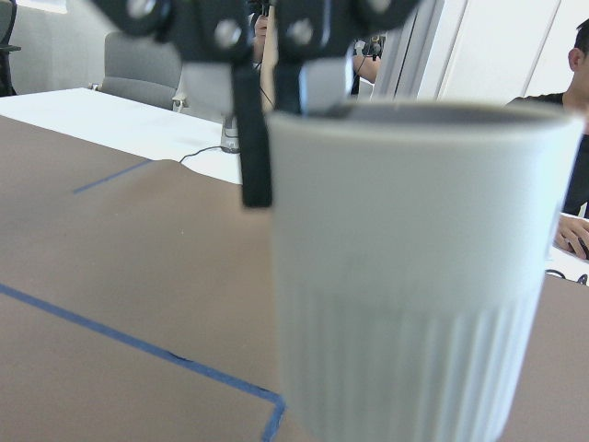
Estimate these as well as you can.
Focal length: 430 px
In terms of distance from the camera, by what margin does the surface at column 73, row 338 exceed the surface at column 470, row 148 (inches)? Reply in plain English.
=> Roughly 11 in farther from the camera.
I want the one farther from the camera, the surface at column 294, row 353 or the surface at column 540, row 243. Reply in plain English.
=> It's the surface at column 294, row 353.
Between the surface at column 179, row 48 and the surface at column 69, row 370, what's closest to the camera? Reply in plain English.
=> That would be the surface at column 179, row 48.
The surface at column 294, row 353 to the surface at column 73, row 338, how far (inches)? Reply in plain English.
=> It's about 12 in.
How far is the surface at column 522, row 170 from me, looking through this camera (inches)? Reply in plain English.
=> The camera is 4 in from the surface at column 522, row 170.
